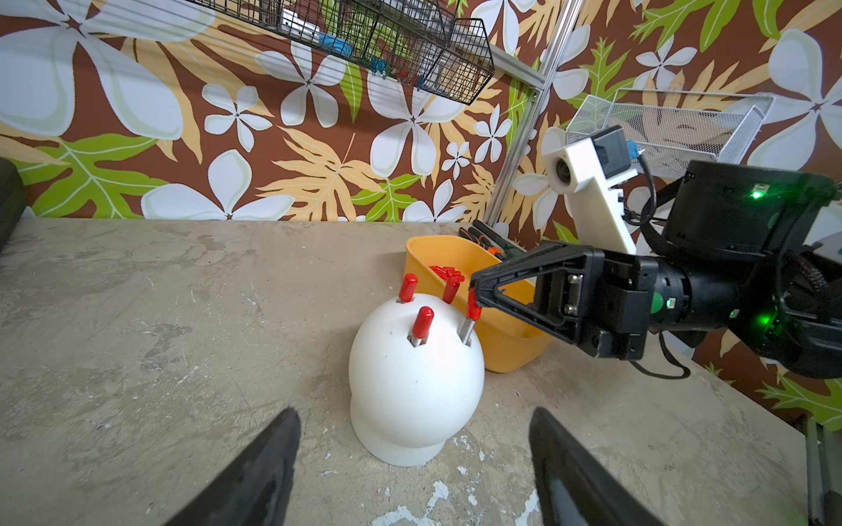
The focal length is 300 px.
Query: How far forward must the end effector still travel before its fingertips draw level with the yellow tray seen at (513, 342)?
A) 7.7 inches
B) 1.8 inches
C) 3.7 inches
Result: A
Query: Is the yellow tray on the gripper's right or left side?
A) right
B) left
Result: A
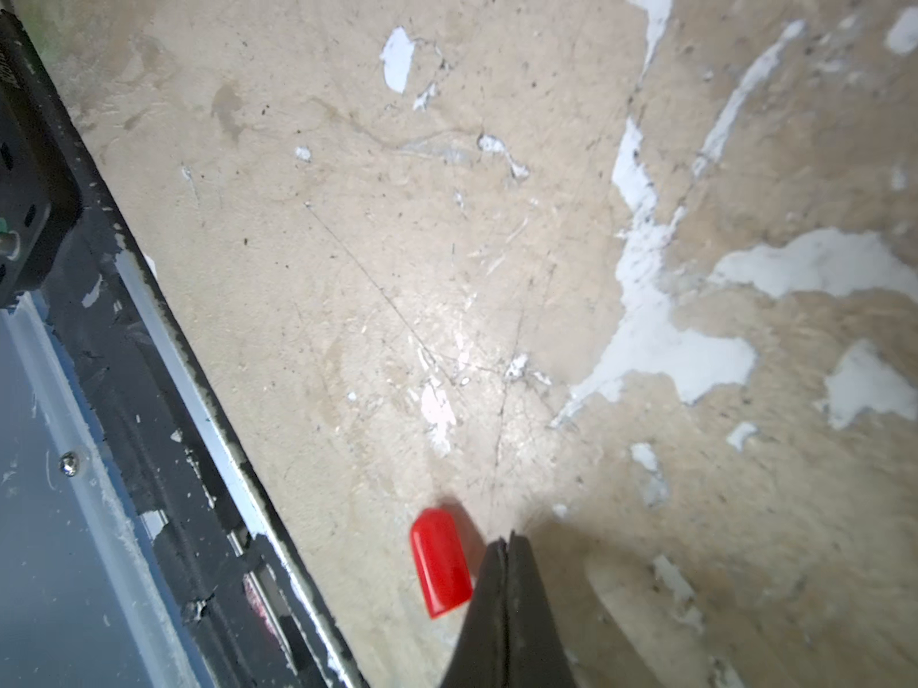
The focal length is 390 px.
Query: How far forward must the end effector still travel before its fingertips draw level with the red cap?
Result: 0.4 inches
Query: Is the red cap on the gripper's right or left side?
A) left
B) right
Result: A
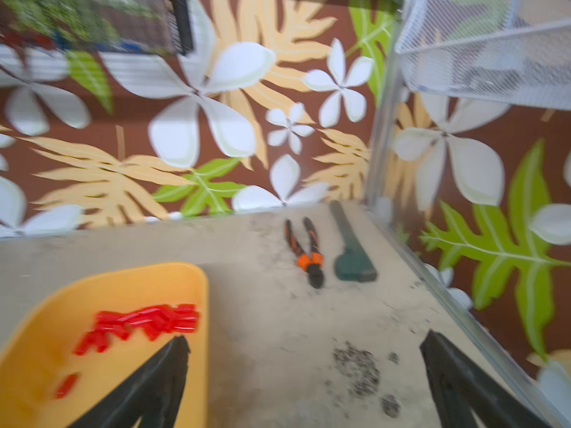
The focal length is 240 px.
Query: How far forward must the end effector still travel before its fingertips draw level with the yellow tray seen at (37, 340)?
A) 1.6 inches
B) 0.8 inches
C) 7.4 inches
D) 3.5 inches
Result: D
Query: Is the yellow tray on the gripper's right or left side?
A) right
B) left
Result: B
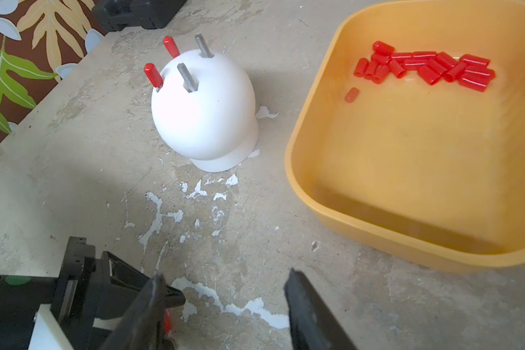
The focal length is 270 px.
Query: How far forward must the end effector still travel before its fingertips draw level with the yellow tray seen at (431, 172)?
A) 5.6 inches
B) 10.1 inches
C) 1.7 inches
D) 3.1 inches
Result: A
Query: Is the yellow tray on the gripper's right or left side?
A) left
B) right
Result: B
